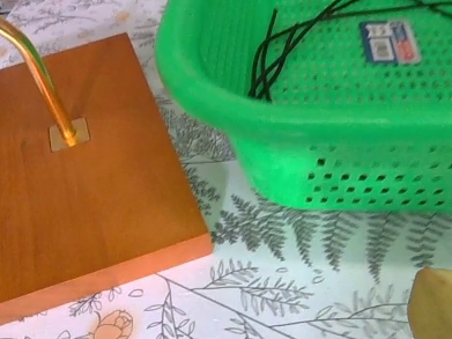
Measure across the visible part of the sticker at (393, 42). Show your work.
True size ≈ 3.5 cm
Edges: (363, 44), (415, 41)
Size in the image = sqrt((415 - 363)^2 + (44 - 41)^2) = 52 px
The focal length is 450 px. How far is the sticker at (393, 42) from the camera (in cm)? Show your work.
Distance = focal length * true size / size in the image = 450 * 3.5 / 52 = 30.3 cm
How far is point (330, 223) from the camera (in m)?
0.231
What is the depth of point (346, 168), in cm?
18.9
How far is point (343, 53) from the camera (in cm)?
32.3
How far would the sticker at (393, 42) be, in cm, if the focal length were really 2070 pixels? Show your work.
Distance = focal length * true size / size in the image = 2070 * 3.5 / 52 = 139.3 cm
